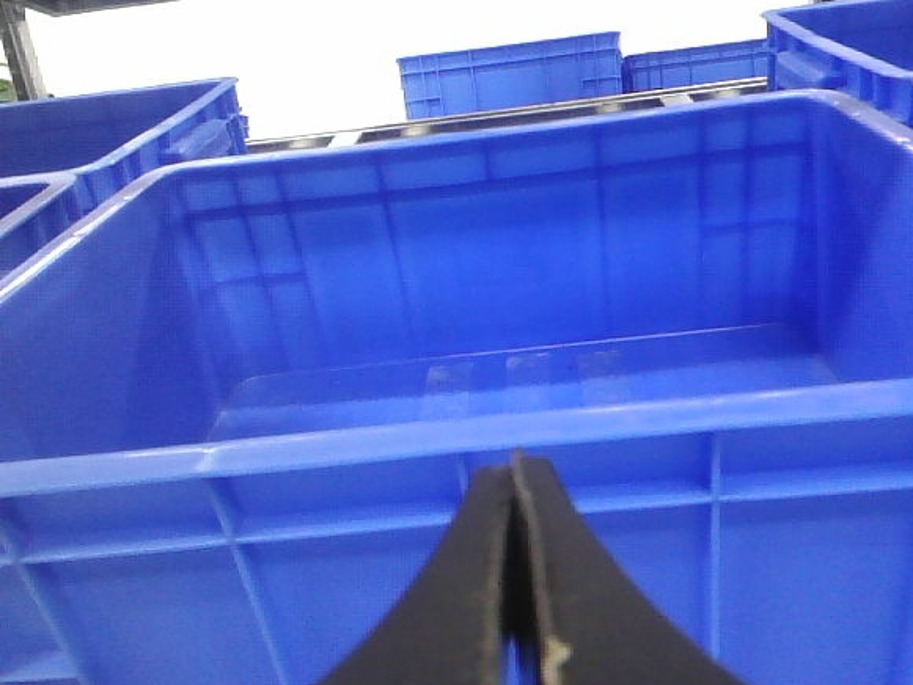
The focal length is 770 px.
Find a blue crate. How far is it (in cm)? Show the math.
Position in the image: (550, 71)
Endpoints: (403, 89), (621, 62)
Size in the image = √((621 - 403)² + (89 - 62)²) = 220 px
Real size ≈ 43.0 cm
Distance = focal length × real size / size in the image = 770 × 43.0 / 220 = 150.5 cm
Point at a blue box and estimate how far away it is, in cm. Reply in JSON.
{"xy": [734, 60], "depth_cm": 185.5}
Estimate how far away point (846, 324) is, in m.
0.458
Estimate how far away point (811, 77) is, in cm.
62.7
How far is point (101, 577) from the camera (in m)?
0.235
